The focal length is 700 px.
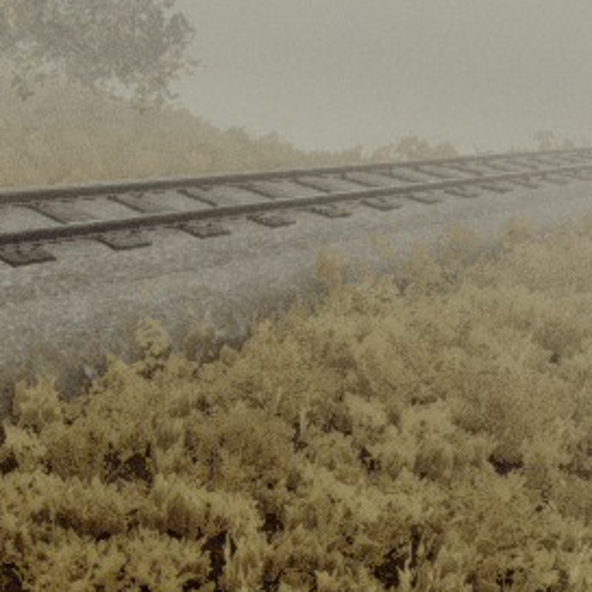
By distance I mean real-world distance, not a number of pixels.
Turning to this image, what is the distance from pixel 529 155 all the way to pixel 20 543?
19.3m

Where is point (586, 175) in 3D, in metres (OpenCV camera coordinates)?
(6.82, -2.70, 19.52)

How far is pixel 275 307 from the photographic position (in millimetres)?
8343

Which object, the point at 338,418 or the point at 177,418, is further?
the point at 338,418

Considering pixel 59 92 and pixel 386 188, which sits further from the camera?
pixel 59 92

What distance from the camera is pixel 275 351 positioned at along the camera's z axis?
7.02 meters

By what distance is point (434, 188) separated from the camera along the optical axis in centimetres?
1460

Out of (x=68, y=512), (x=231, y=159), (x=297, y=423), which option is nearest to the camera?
(x=68, y=512)

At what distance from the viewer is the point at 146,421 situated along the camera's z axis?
5.41m

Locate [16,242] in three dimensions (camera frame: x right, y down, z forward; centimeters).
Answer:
(-318, -62, 771)

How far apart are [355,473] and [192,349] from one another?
2.57 m

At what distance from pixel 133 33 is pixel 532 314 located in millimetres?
12888

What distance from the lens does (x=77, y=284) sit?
7421mm

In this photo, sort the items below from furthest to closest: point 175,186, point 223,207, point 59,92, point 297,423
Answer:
point 59,92, point 175,186, point 223,207, point 297,423

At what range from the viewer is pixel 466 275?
36.6 ft

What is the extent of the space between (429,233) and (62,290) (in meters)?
6.89

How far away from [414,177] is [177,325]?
9586 millimetres

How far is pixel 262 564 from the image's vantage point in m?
4.29

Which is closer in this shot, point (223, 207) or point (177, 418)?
point (177, 418)

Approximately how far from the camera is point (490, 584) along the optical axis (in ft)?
15.6

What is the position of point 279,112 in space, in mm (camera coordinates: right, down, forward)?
(-997, -7803, 32915)

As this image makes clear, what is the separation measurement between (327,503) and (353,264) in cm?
560
